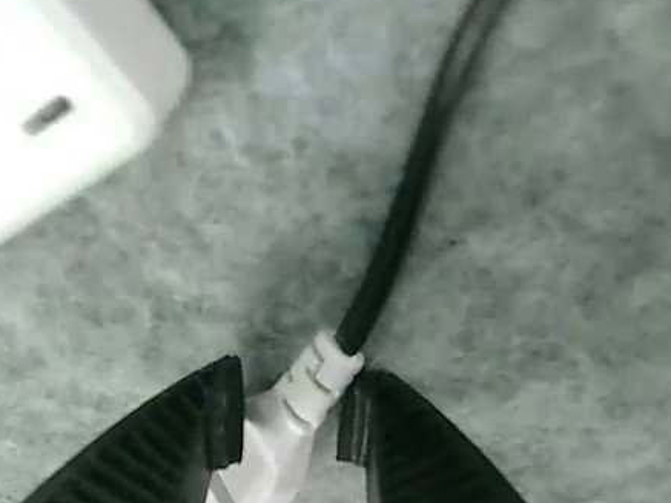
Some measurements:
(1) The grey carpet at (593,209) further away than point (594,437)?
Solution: No.
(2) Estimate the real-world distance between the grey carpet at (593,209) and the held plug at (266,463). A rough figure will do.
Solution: Roughly 7 centimeters.
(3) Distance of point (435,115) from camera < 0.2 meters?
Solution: Yes.
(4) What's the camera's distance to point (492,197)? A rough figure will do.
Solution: Roughly 11 centimeters.
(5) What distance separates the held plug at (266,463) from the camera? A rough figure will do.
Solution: Roughly 13 centimeters.
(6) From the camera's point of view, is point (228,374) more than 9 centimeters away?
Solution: Yes.
